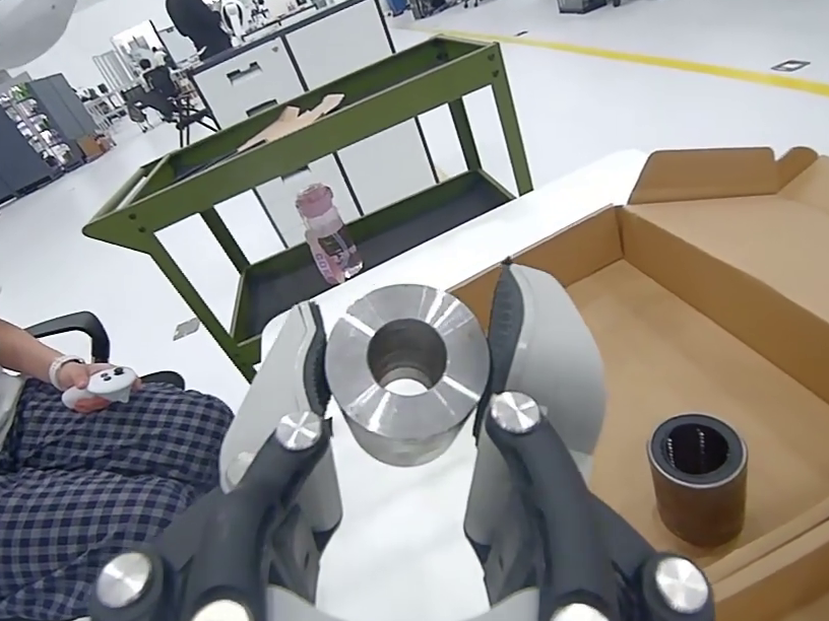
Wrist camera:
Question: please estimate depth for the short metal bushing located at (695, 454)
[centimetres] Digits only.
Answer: 28.8

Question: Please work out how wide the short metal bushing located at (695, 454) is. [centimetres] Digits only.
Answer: 4.8

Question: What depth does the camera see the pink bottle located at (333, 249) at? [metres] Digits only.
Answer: 1.072

